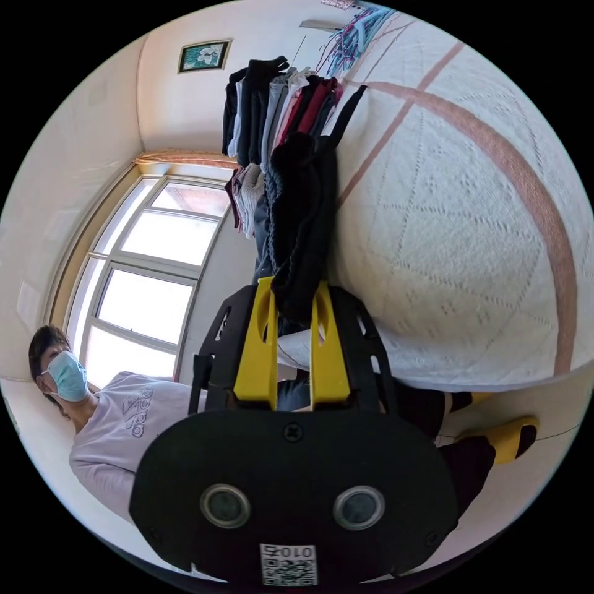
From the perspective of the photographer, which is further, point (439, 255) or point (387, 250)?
point (387, 250)

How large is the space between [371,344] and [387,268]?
42mm

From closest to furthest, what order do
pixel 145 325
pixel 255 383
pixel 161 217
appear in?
pixel 255 383 < pixel 145 325 < pixel 161 217

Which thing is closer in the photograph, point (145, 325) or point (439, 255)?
point (439, 255)

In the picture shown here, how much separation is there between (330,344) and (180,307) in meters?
1.764

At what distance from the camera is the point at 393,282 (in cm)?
8.4

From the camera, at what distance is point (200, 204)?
1909 millimetres

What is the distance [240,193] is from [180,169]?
7.807 ft

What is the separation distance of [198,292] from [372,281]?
1.603 meters

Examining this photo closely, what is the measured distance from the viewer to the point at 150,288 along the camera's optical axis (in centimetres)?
140.7

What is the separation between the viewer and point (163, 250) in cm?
153.2

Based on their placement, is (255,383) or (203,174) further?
(203,174)

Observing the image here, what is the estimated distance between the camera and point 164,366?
1.255 meters

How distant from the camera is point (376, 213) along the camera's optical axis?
91 millimetres

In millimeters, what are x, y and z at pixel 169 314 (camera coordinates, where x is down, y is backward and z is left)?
(94, -1394, 1227)

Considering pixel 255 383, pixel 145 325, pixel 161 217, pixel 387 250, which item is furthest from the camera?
pixel 161 217

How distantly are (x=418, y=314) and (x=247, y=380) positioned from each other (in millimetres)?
85

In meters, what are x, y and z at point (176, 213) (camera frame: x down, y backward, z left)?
(-1.144, -1.705, 1.530)

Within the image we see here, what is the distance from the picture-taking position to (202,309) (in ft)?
4.499

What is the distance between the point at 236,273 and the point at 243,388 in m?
1.573

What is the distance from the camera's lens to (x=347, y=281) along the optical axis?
12.3cm

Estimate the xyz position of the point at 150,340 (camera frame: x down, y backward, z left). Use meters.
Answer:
(0.345, -1.271, 1.397)

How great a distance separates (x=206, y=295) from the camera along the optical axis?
1.410 m
